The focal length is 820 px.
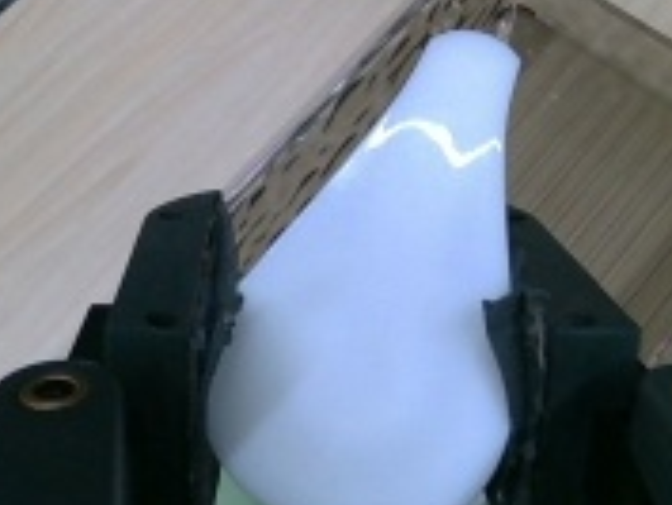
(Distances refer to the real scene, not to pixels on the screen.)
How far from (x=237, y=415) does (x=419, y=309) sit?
24 millimetres

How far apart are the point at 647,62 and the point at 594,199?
0.06 meters

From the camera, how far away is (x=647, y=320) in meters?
0.34

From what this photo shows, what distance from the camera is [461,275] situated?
9.7cm

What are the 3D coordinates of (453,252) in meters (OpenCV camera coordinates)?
(0.014, 0.000, 0.100)

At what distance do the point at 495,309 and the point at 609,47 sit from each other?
30.7 cm

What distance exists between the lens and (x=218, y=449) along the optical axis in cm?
9.3

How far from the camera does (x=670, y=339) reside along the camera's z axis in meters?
0.33

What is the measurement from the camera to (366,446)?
0.09 meters

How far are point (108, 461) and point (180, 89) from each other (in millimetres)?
338

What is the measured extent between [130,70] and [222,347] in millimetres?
320

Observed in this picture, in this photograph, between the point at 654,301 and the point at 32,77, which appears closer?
the point at 654,301

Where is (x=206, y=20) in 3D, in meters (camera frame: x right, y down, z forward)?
(-0.063, -0.113, 0.393)

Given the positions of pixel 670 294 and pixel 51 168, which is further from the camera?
pixel 51 168

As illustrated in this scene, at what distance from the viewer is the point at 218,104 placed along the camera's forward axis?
0.38m

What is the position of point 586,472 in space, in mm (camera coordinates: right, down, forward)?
(25, 22, 85)

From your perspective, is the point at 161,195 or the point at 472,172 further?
the point at 161,195

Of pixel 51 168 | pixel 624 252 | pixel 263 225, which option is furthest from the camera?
pixel 51 168

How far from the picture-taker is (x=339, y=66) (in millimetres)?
381

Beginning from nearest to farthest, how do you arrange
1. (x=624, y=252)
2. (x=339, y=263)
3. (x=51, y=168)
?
(x=339, y=263)
(x=624, y=252)
(x=51, y=168)

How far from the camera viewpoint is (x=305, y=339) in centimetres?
9.6

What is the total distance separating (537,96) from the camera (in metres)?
0.37
